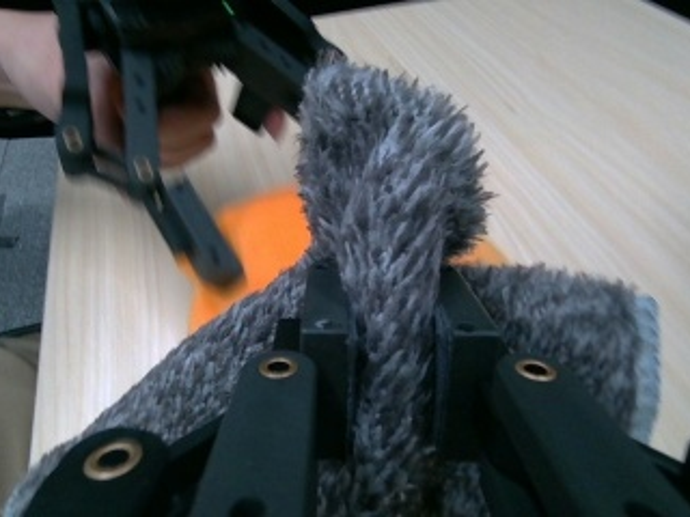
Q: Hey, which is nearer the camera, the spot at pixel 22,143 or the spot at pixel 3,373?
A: The spot at pixel 3,373.
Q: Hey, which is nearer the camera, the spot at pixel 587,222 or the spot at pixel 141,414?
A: The spot at pixel 141,414.
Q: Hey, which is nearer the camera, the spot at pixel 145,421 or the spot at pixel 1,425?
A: The spot at pixel 145,421.
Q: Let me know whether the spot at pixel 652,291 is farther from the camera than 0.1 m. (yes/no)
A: Yes.
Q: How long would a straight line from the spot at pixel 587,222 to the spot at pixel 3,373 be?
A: 0.389 m.
